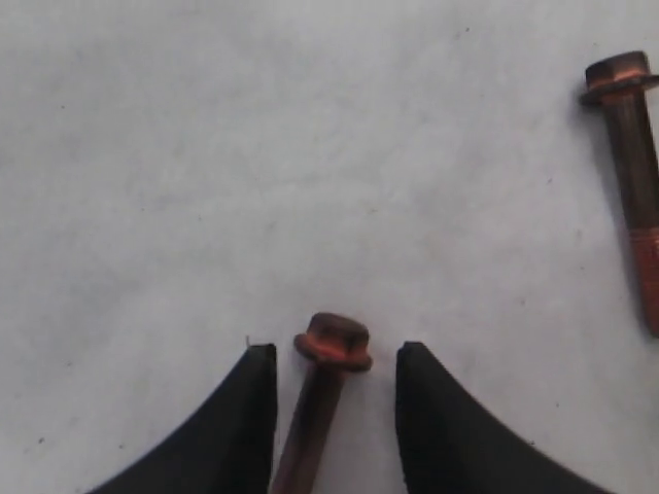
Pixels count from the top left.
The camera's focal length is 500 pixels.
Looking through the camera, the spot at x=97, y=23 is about 0.15 meters away.
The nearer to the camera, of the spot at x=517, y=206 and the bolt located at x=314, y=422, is the bolt located at x=314, y=422.
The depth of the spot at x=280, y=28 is 0.15 meters.
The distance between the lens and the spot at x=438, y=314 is 0.15 meters.
